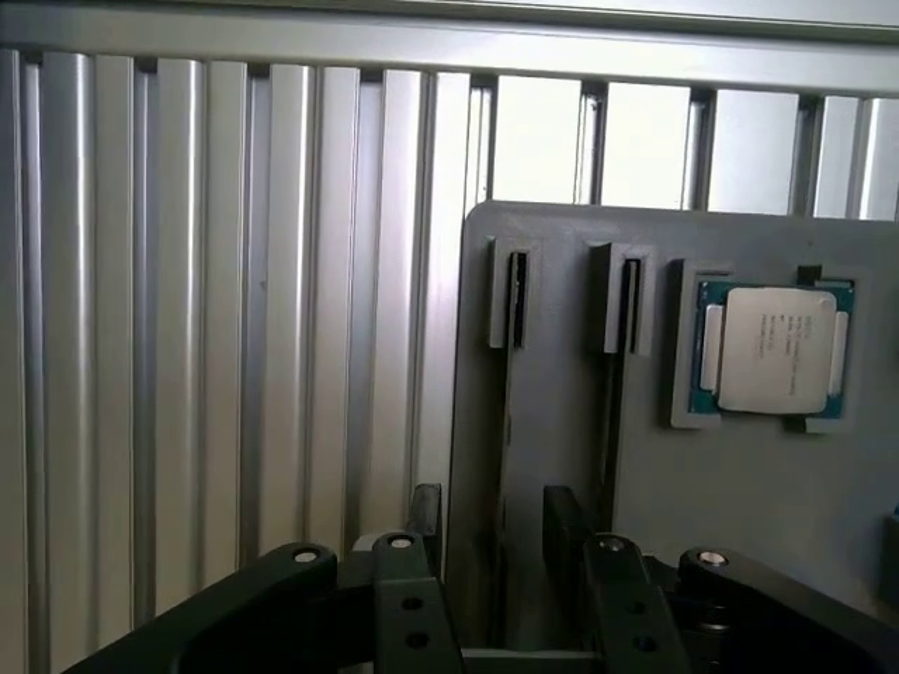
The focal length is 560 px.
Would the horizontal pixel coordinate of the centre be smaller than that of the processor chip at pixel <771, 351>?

yes

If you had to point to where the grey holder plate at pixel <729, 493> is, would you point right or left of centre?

right

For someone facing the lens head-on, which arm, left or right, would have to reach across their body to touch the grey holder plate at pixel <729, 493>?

right

